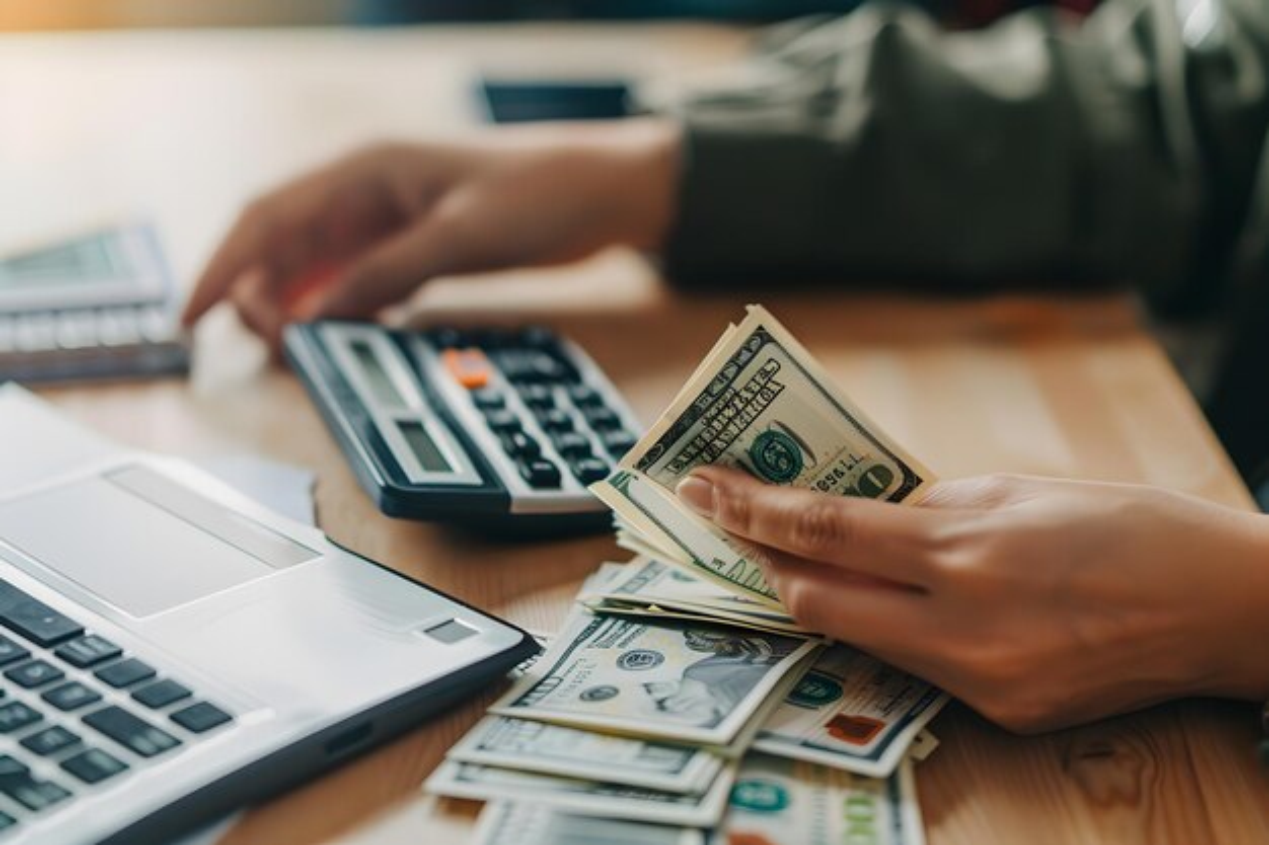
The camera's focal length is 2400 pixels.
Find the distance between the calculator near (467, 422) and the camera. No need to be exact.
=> Seen from the camera, the calculator near (467, 422) lies at a depth of 79 cm.
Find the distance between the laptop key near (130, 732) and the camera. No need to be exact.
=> Seen from the camera, the laptop key near (130, 732) lies at a depth of 62 cm.
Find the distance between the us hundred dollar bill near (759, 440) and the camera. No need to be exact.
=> Seen from the camera, the us hundred dollar bill near (759, 440) lies at a depth of 70 cm.
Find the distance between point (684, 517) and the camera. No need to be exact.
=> Seen from the camera, point (684, 517) lies at a depth of 71 cm.
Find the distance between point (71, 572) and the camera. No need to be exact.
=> Seen from the camera, point (71, 572) lies at a depth of 69 cm.
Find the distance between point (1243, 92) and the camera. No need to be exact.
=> Seen from the camera, point (1243, 92) lies at a depth of 99 cm.
